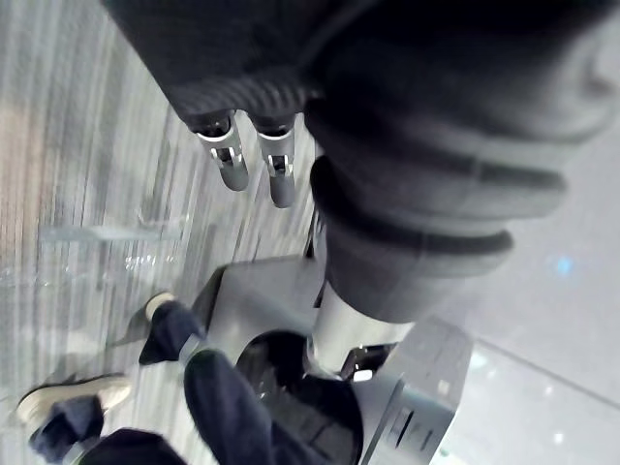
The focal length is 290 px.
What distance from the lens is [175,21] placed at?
0.201 ft

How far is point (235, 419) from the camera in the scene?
0.566m

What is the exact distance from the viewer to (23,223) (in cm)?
53.6

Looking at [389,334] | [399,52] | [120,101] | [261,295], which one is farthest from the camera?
[261,295]

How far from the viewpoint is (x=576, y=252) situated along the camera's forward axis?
0.986 meters

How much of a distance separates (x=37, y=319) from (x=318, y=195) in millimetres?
763

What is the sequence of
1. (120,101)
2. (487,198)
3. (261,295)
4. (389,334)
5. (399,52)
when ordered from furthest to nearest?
(261,295) → (120,101) → (389,334) → (487,198) → (399,52)

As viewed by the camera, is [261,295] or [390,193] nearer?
[390,193]

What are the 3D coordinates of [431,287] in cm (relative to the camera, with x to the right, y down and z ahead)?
(3.3, 1.3, 8.6)

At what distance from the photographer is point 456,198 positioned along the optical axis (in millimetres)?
71

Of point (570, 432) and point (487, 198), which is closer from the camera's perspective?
point (487, 198)

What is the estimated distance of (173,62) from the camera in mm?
73

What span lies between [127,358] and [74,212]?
0.416 meters

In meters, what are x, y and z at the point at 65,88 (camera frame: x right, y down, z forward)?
(-0.449, -0.275, 0.518)

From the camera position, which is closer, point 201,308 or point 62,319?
point 62,319

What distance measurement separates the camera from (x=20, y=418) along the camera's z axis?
615mm

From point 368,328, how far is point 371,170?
11.9 centimetres

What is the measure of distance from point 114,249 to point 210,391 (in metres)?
0.390

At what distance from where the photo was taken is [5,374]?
0.566 meters

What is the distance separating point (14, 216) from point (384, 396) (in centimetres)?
83.2

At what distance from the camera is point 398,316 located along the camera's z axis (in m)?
0.139

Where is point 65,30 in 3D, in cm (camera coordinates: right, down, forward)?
(-42.2, -35.7, 48.2)
